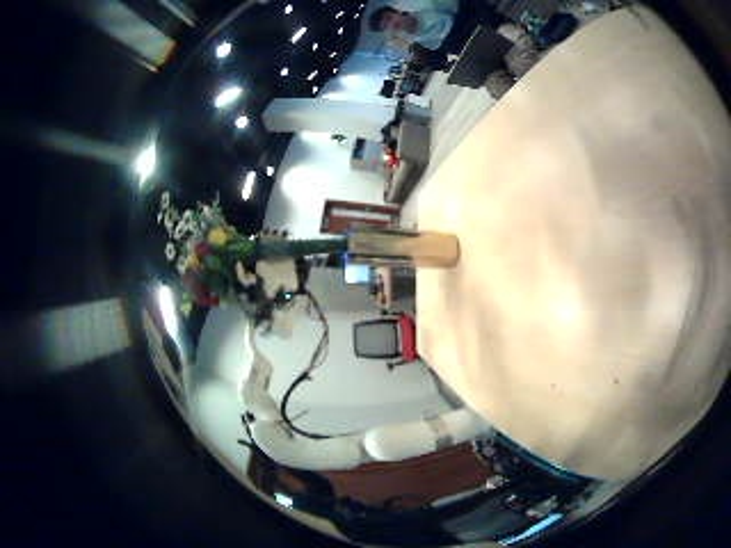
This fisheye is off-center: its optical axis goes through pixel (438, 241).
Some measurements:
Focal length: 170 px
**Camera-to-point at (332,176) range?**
Somewhere near 12.0 ft.

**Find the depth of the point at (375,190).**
Around 13.5 ft.

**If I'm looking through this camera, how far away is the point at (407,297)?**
It's 8.2 ft away.

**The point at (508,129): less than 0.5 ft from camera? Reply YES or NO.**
NO.

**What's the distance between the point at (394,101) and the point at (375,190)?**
About 8.7 ft, straight-line.

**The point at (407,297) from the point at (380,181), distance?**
Somewhere around 10.4 ft.

